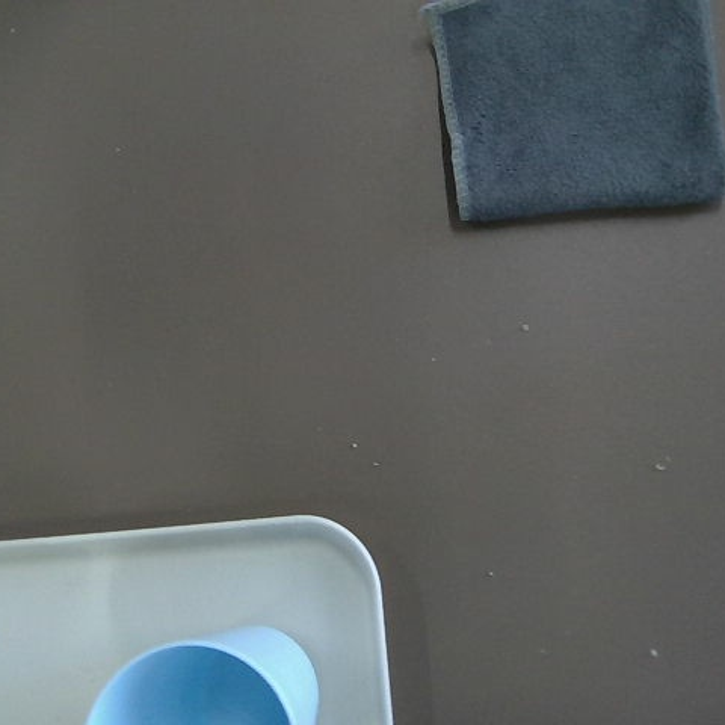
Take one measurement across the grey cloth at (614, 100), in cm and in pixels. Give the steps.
Real size ~ 12.4 cm
Edge pixels: (440, 114), (716, 93)
Apparent size = sqrt((716 - 440)**2 + (114 - 93)**2) = 277 px
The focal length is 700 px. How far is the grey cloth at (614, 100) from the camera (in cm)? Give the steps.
Depth = focal length * real size / apparent size = 700 * 12.4 / 277 = 31.3 cm
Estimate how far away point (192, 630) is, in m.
0.318
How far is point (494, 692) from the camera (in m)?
0.297
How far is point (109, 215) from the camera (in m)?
0.364
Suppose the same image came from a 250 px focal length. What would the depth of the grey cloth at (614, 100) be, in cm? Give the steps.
Depth = focal length * real size / apparent size = 250 * 12.4 / 277 = 11.2 cm
